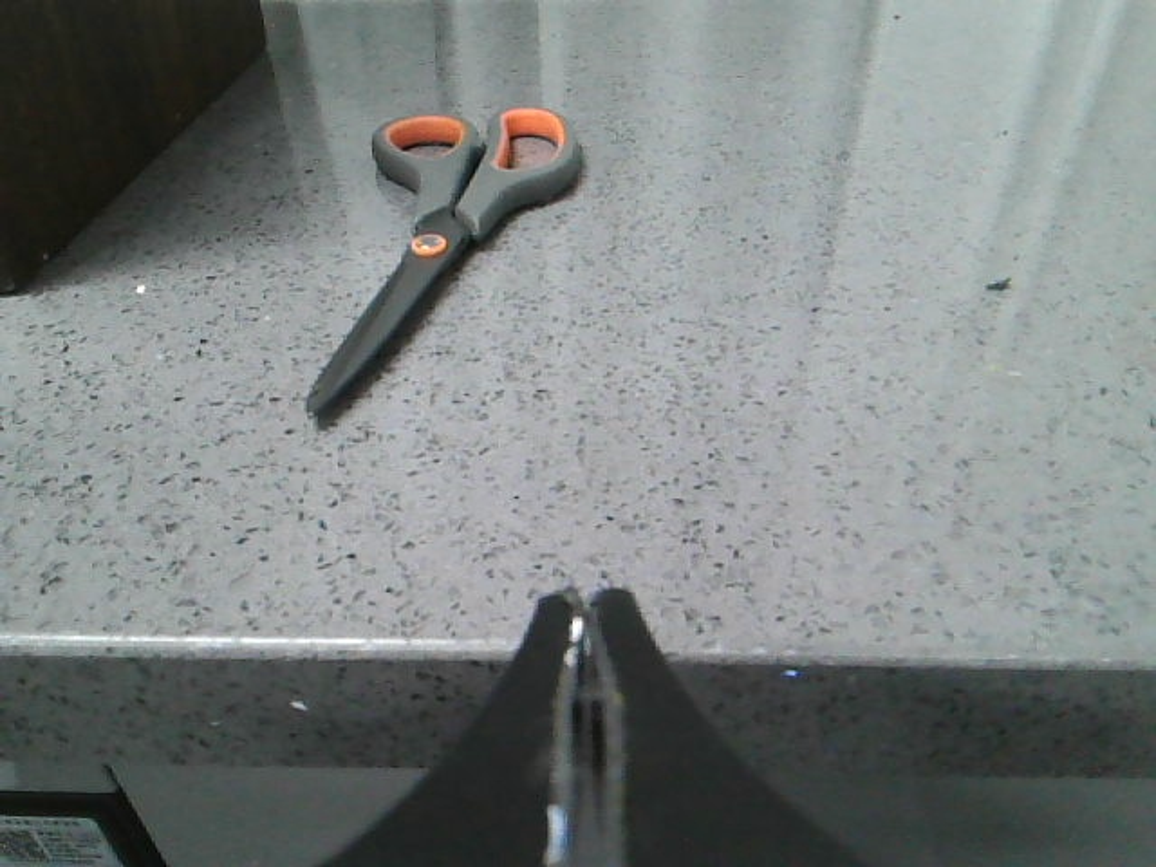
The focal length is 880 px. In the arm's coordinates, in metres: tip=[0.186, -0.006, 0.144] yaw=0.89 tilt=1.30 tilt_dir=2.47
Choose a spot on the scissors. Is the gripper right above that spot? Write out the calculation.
Scissors: at (466, 181)
Going straight down, the gripper lands at: (595, 811)
Offset right in the picture ≈ -0.038 m
Offset up in the picture ≈ 0.225 m
Picture right, in the arm's axes = (cos(yaw), sin(yaw)) = (cos(0.89), sin(0.89)) = (0.629, 0.777)
Picture up, in the arm's axes = (-sin(yaw), cos(yaw)) = (-0.777, 0.629)
Move = offset right × picture right + offset up × picture up = -0.038 × (0.629, 0.777) + 0.225 × (-0.777, 0.629) = (-0.199, 0.112) m
Target = tip + move = (0.186, -0.006) + (-0.199, 0.112) = (-0.013, 0.106) m
Distance to move = √((-0.199)² + 0.112²) = 0.228 m
Lined up (within 0.02 m)? 0.228 ≥ 0.02, so no
